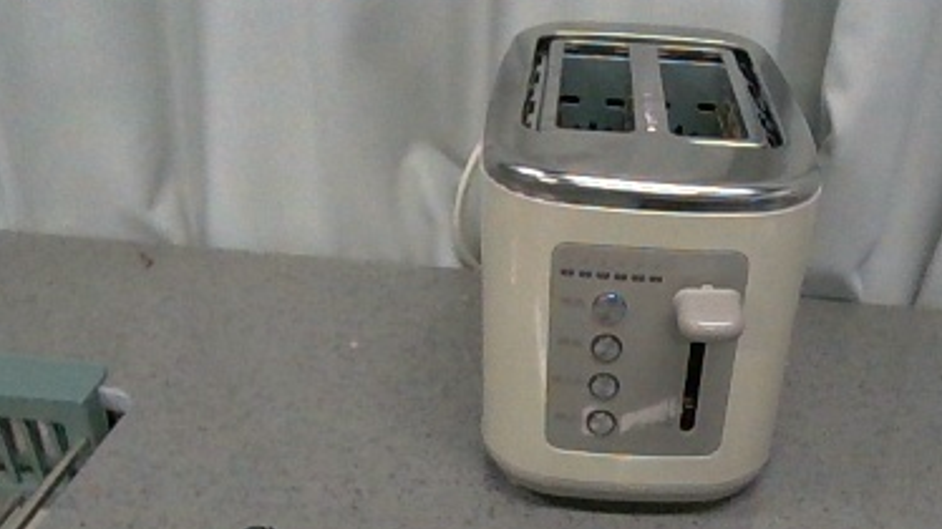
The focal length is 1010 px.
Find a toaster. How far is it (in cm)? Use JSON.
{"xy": [646, 149], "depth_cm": 43.2}
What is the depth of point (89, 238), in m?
0.752
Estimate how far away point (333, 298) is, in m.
0.693
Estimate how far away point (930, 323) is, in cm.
70.6
